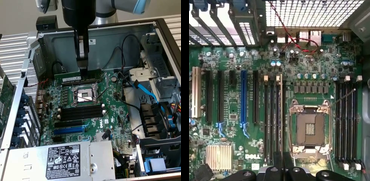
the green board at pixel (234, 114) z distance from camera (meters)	0.281
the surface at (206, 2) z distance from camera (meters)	0.169
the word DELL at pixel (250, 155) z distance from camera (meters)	0.280
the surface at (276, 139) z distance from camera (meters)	0.282
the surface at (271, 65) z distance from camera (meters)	0.282
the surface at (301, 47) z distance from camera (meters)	0.292
